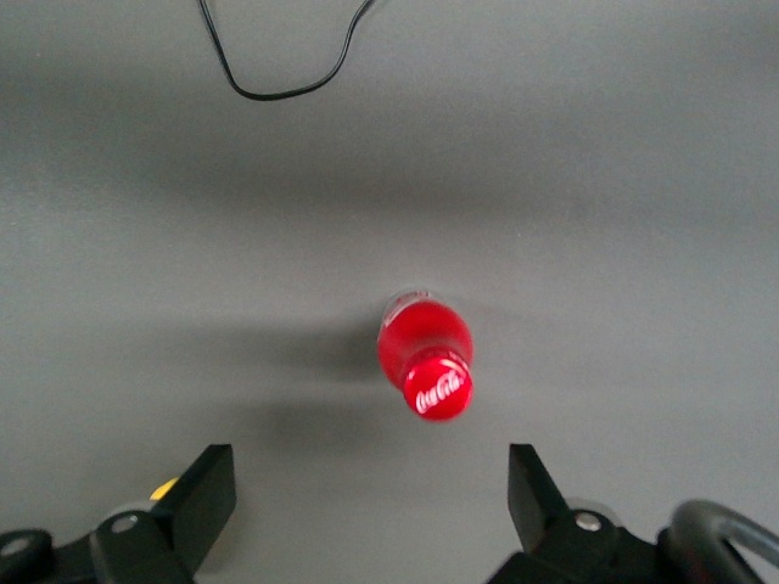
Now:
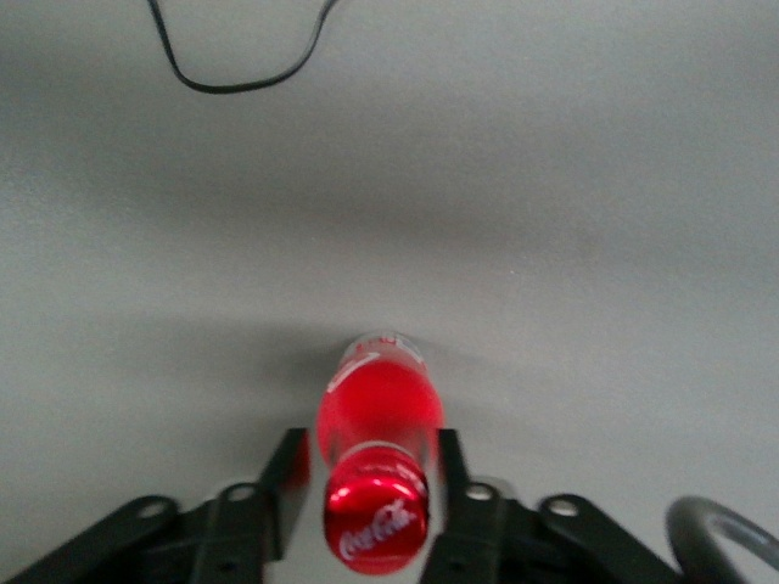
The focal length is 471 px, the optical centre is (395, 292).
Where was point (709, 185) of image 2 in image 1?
[682, 152]
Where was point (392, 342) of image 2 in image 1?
[425, 294]
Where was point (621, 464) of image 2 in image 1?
[617, 390]
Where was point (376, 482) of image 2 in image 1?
[435, 363]
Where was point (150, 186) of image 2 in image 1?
[217, 181]
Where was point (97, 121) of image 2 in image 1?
[171, 129]
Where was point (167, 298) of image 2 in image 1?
[237, 272]
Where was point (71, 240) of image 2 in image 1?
[156, 228]
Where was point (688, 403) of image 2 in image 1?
[671, 336]
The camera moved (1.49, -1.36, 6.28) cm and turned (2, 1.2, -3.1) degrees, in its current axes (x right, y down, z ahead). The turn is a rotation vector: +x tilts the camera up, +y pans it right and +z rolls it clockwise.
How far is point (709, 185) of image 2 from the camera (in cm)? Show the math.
Same point in image 1: (682, 152)
Lens distortion: small
Corrected for the turn = (682, 152) rotated by (-2, -1.2, 3.1) degrees = (673, 186)
Shift in x = 673 - 709 = -36 px
Pixels from centre = 673 - 395 = 278 px
Depth = (focal length · move right - pixels from centre · move ahead) / shift = (471 · 1.49 - 278 · 6.28) / (-36) = (701.79 - 1745.84) / (-36) = -1044.05 / (-36) = 29.0 cm
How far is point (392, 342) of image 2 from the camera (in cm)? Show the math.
Same point in image 1: (425, 294)
Lens distortion: small
Corrected for the turn = (425, 294) rotated by (-2, -1.2, 3.1) degrees = (415, 312)
Shift in y = 312 - 342 = -30 px
Pixels from centre = 312 - 292 = 20 px
Depth = (focal length · move down - pixels from centre · move ahead) / shift = (471 · (-1.36) - 20 · 6.28) / (-30) = (-640.56 - 125.6) / (-30) = -766.16 / (-30) = 25.5 cm
